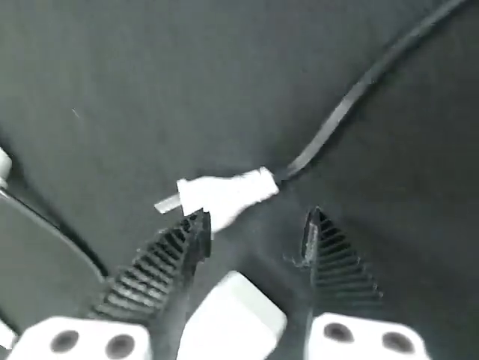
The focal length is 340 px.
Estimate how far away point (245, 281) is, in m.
0.151
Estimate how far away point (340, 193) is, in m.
0.136
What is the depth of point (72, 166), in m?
0.182
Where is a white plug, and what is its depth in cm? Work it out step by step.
Location: (223, 196)
Edge pixels: (213, 177), (221, 228)
Size in the image = √((221 - 213)² + (228 - 177)²) = 52 px
Real size ≈ 2.4 cm
Distance from the camera = focal length × real size / size in the image = 340 × 2.4 / 52 = 15.7 cm
